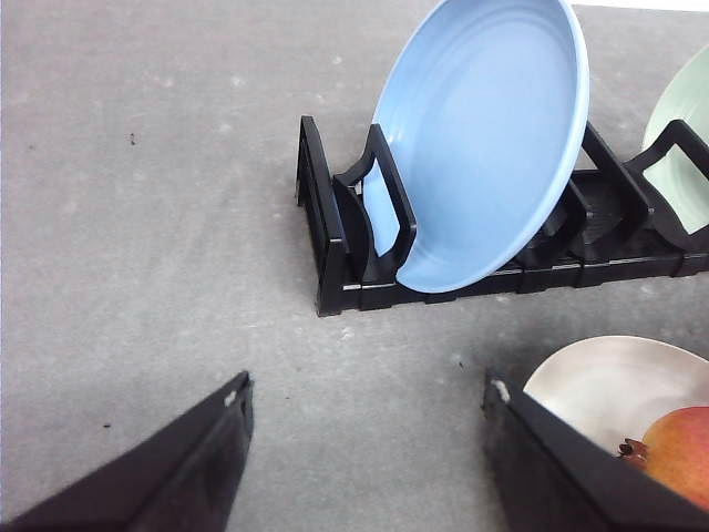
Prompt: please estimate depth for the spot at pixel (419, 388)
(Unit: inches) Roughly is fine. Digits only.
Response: 13

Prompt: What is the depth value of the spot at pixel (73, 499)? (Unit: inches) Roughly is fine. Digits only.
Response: 3

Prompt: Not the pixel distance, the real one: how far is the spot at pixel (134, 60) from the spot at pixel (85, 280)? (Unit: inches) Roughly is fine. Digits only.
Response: 11

